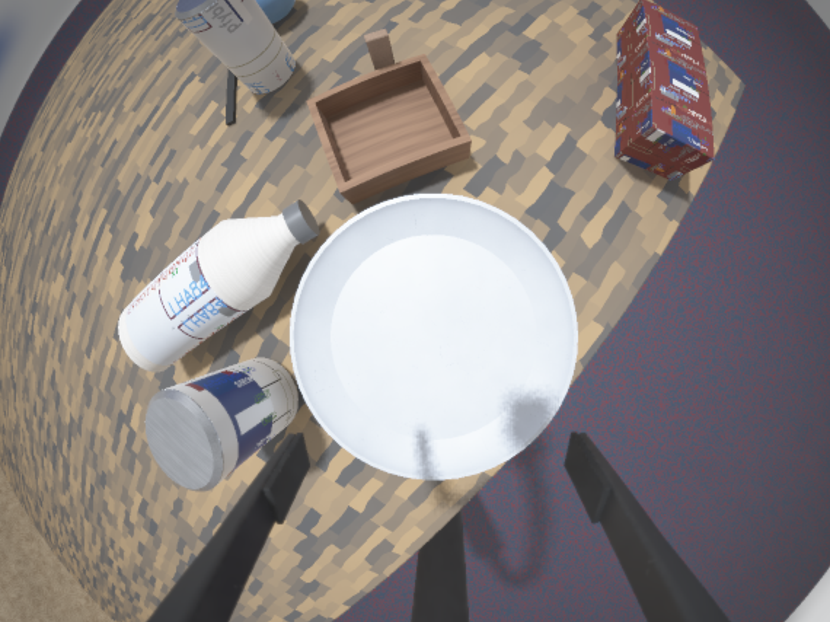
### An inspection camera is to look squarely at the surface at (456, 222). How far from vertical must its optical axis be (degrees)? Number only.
33

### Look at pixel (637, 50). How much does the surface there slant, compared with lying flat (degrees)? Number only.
90

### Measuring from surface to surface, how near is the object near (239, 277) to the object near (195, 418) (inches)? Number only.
1.2

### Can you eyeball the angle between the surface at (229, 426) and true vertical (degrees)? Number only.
0

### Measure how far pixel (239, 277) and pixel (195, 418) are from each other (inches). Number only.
3.9

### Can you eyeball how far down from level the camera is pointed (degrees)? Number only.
85

